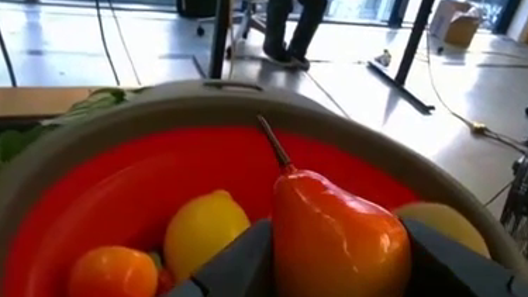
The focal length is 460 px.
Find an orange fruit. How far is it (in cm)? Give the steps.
Pixel: (114, 286)
Edges: (68, 289), (156, 289)
Span in the image = 156 − 68 = 88 px
Actual span ≈ 3.2 cm
Depth = focal length × actual span ÷ span in the image = 460 × 3.2 ÷ 88 = 16.7 cm
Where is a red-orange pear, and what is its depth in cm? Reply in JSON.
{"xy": [331, 248], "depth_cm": 8.9}
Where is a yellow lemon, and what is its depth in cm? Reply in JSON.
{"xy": [209, 230], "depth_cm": 21.7}
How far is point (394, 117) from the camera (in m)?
2.788
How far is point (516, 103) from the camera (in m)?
3.406
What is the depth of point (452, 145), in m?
2.631
